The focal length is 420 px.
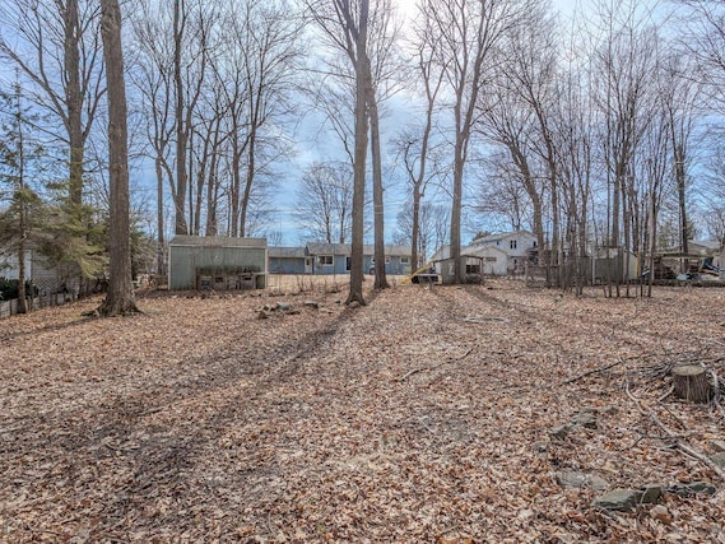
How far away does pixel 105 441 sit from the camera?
320cm

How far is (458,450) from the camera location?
2890 millimetres

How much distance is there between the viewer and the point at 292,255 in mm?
41774

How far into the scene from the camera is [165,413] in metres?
3.74

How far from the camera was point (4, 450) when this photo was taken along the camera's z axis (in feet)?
10.1

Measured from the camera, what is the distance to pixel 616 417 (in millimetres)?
3244

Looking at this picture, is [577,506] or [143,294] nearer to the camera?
[577,506]

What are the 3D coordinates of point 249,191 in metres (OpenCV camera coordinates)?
(-5.44, -3.86, 20.40)

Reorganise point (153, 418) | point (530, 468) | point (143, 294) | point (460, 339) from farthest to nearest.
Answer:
point (143, 294)
point (460, 339)
point (153, 418)
point (530, 468)

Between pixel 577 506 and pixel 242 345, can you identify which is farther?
pixel 242 345

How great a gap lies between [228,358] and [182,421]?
2.08m

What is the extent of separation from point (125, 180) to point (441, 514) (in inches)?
357

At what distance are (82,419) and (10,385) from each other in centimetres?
166

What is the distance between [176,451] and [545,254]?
19389 mm

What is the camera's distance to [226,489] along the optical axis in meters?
2.52

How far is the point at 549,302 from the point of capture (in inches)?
399

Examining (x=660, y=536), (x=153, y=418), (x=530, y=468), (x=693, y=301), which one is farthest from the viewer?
(x=693, y=301)

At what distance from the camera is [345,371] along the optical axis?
4912 mm

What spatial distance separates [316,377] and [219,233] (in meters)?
20.5

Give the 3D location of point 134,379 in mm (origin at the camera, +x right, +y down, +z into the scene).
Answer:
(-2530, 1192, 4757)

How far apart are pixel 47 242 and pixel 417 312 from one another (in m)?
8.65

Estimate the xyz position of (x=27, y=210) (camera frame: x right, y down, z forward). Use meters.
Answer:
(-7.35, -1.34, 9.49)

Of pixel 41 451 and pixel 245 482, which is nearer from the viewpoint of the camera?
pixel 245 482
